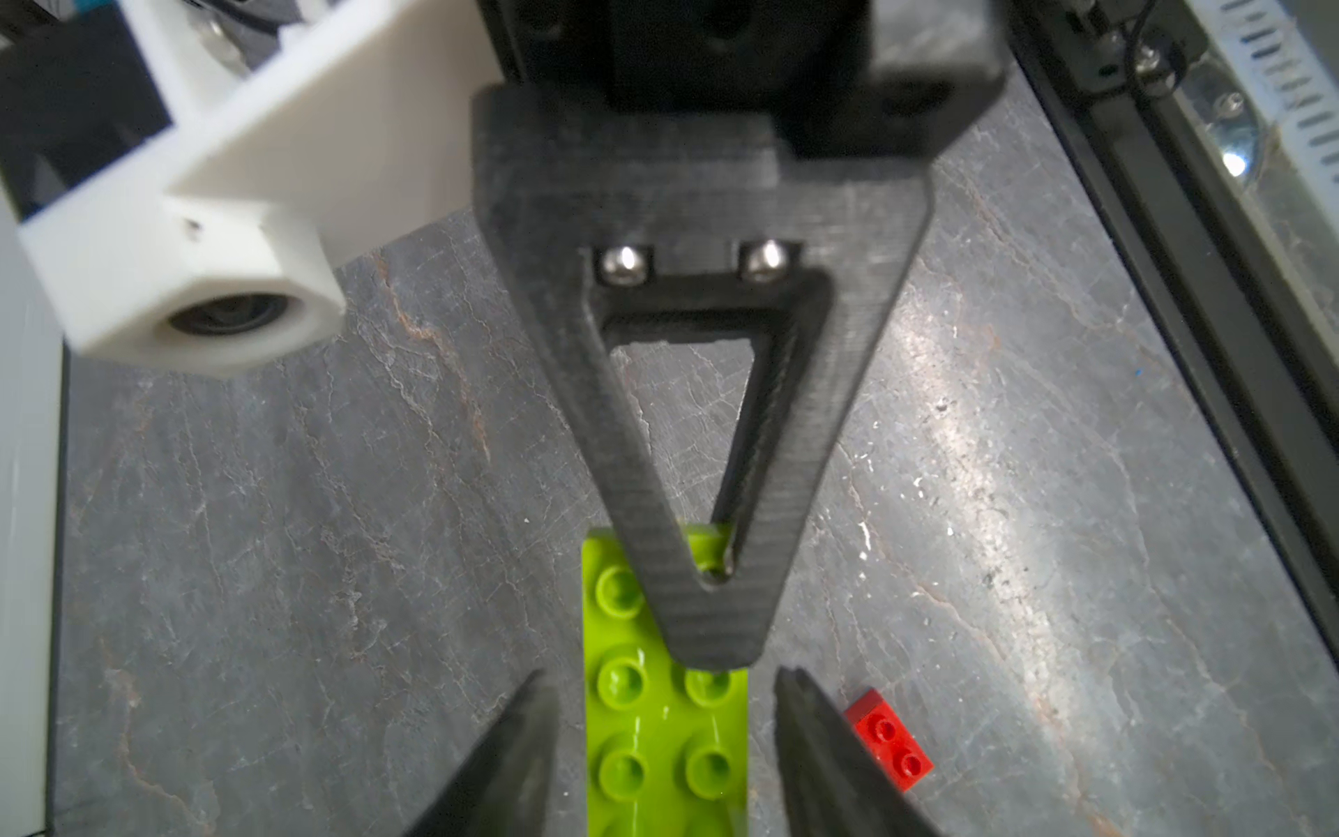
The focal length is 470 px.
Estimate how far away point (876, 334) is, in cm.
7.0
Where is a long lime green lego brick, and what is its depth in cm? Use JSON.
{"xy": [667, 719], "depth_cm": 8.6}
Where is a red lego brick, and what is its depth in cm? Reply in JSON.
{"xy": [872, 716], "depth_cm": 21.7}
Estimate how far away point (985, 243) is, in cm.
26.7
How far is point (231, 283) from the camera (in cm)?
7.7
